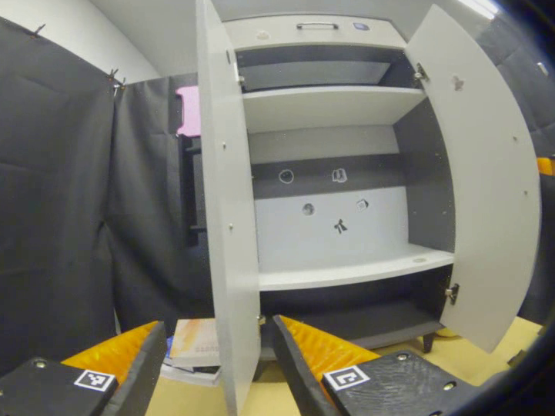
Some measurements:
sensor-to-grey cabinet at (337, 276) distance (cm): 54
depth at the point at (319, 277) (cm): 53
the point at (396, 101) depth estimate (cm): 56
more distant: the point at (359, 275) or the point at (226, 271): point at (359, 275)
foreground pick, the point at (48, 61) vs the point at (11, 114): point at (11, 114)
